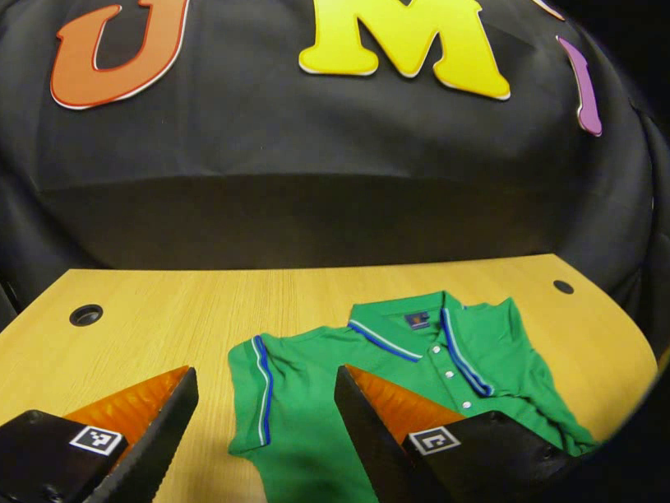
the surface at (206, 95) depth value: 25.9 centimetres
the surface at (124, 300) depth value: 31.1 centimetres
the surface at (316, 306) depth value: 37.5 centimetres
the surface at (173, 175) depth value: 30.3 centimetres
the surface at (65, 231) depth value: 29.6 centimetres
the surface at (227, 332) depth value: 30.9 centimetres
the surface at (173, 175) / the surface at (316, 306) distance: 29.9 centimetres
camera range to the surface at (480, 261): 52.6 centimetres
